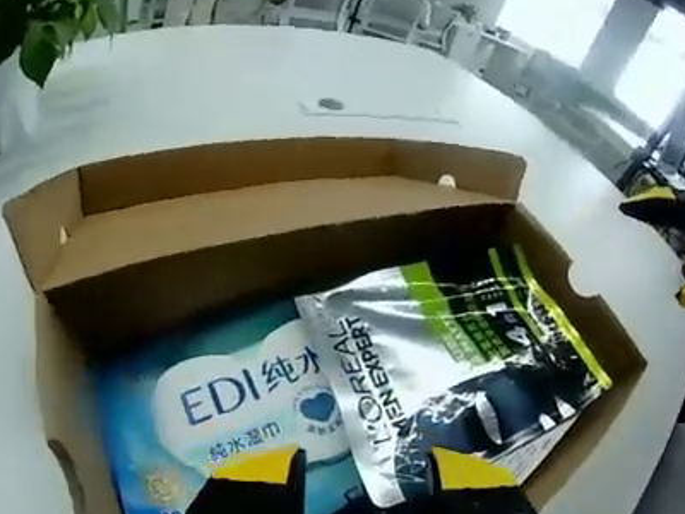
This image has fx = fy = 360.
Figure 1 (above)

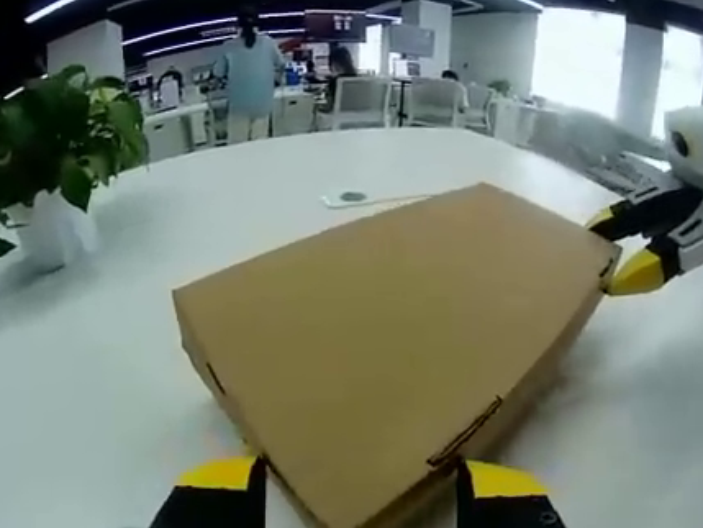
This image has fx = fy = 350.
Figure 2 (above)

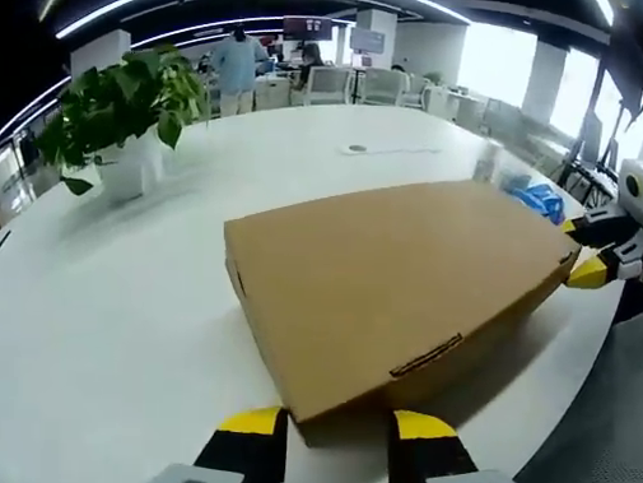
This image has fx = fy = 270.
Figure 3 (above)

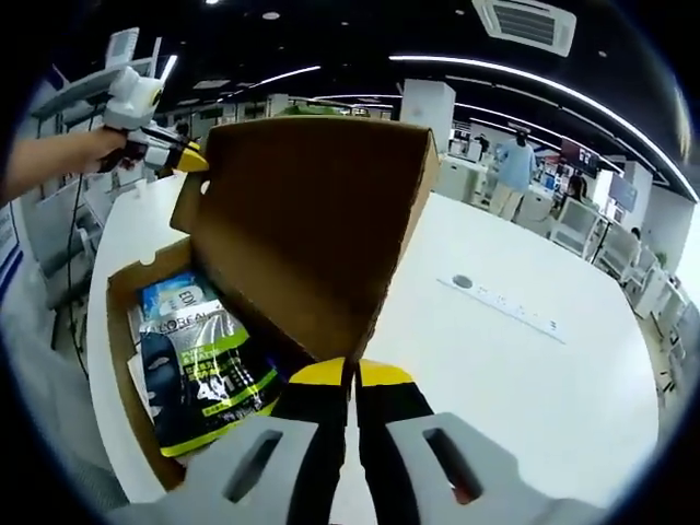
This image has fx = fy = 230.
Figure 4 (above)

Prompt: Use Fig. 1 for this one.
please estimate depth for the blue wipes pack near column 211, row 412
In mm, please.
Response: 143 mm

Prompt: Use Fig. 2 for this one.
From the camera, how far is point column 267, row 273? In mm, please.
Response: 174 mm

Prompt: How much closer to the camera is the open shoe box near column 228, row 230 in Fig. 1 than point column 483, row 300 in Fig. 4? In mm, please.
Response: 185 mm

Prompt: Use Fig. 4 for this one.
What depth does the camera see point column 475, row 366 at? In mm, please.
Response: 240 mm

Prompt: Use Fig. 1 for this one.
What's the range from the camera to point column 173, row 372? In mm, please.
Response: 154 mm

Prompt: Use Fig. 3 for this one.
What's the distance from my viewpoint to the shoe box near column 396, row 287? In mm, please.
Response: 131 mm

